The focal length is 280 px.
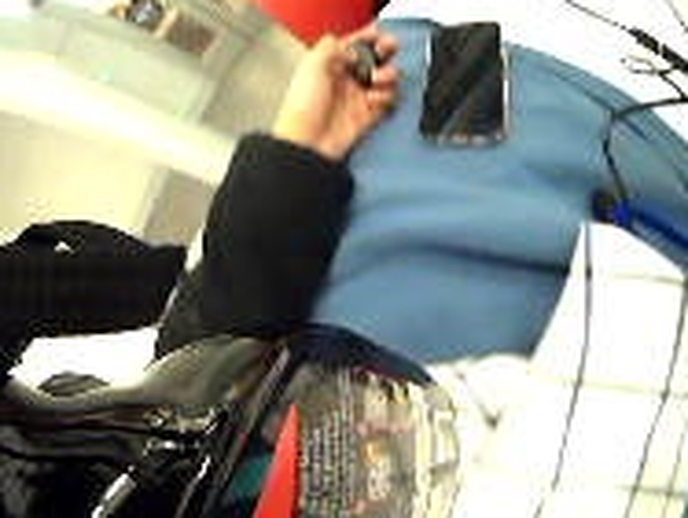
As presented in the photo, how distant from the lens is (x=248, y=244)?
214mm

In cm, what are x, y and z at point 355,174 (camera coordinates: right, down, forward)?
(1.1, -7.5, 24.9)

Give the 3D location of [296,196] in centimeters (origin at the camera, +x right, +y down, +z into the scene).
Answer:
(-3.5, -4.8, 21.5)

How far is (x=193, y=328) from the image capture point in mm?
224

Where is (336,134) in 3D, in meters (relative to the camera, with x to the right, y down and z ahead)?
(-0.004, -0.111, 0.245)

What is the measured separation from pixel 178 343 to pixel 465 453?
246 mm

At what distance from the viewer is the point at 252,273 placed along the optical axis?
218 millimetres

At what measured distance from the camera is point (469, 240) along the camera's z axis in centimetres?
18.4

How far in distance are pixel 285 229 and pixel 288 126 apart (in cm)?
8.9

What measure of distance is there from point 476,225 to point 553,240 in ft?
0.164

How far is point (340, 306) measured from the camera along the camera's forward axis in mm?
230

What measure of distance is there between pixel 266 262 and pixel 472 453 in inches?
7.67

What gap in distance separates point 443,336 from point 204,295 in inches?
7.55

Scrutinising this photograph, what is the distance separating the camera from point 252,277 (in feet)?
0.715

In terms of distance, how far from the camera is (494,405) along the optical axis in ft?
0.474

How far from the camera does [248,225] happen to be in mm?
213

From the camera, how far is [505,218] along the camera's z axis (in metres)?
0.172

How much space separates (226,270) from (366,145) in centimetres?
16.7
